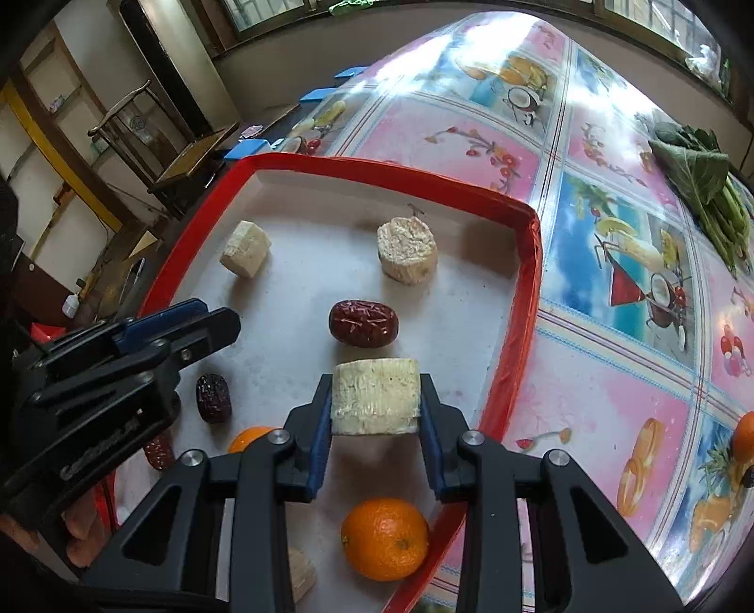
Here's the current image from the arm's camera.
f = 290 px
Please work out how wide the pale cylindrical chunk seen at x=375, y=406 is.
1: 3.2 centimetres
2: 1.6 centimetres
1
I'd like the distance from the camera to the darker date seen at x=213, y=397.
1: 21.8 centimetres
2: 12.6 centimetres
2
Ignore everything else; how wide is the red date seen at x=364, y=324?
2.1 centimetres
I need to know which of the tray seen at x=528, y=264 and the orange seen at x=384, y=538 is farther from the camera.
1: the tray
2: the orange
1
